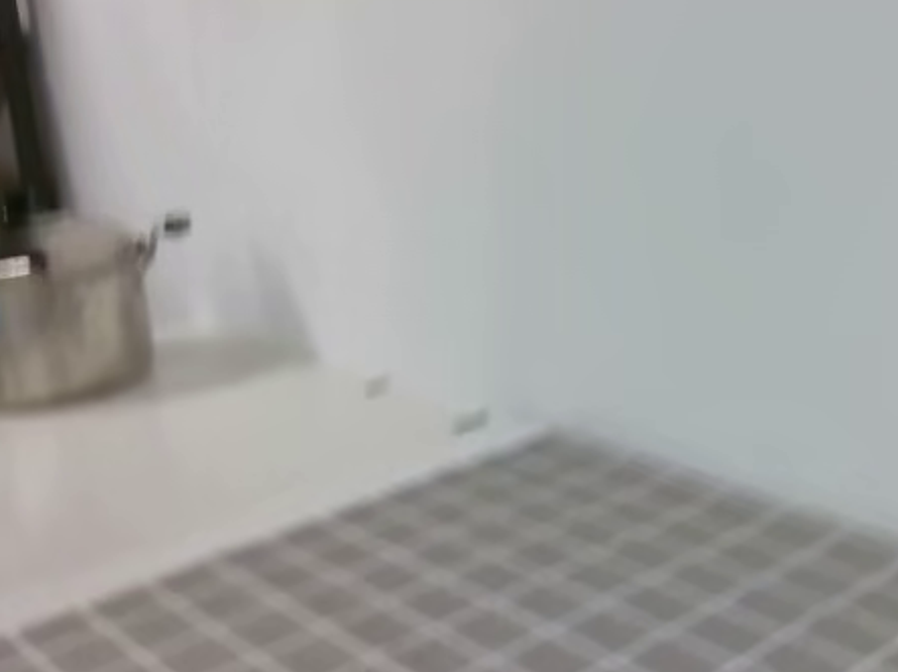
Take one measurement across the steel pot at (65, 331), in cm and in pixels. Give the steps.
Real size: about 16.9 cm
Edge pixels: (83, 220), (83, 394)
Size in pixels = 394 - 220 = 174 px
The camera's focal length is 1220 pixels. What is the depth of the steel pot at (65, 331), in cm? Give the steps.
Distance from the camera = focal length * real size / size in pixels = 1220 * 16.9 / 174 = 118.5 cm
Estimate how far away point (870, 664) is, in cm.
59.1
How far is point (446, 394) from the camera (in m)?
1.041
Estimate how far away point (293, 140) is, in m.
1.135
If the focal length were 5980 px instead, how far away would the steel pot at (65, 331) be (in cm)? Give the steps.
Distance from the camera = focal length * real size / size in pixels = 5980 * 16.9 / 174 = 580.8 cm
